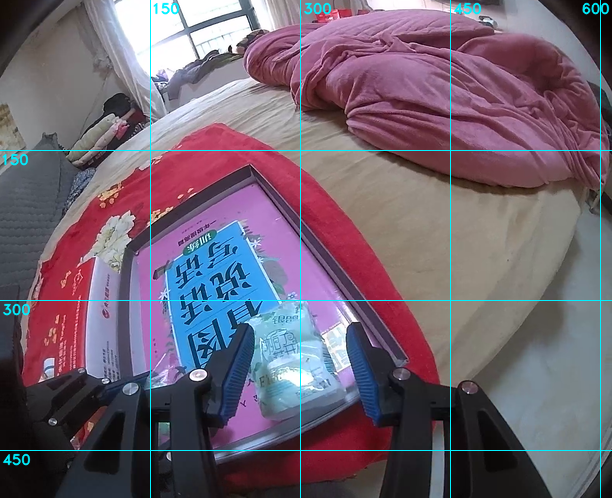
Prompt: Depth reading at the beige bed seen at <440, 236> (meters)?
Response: 0.212 m

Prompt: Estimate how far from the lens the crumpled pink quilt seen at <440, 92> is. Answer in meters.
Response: 0.231 m

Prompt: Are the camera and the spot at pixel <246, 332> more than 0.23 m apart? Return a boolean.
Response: false

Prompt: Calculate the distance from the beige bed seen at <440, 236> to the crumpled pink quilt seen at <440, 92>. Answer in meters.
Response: 0.205 m

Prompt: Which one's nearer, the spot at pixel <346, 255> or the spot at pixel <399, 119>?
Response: the spot at pixel <346, 255>

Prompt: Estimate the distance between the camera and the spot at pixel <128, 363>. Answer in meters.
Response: 0.168 m

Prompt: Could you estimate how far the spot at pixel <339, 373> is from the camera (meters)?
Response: 0.151 m

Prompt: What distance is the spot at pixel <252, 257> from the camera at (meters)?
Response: 0.238 m

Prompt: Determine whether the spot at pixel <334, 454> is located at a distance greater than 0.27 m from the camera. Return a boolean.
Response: false

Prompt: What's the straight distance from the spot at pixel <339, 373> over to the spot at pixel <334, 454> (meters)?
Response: 0.062 m

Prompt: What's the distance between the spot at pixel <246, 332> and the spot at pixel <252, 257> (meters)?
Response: 0.138 m

